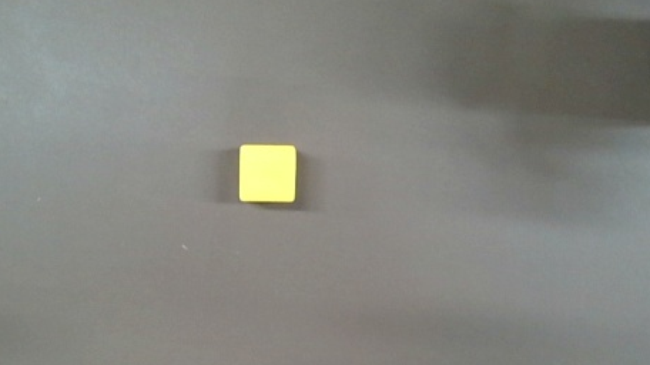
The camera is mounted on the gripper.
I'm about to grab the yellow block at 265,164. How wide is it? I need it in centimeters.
4.9 cm.
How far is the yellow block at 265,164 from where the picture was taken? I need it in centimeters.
49.0 cm.
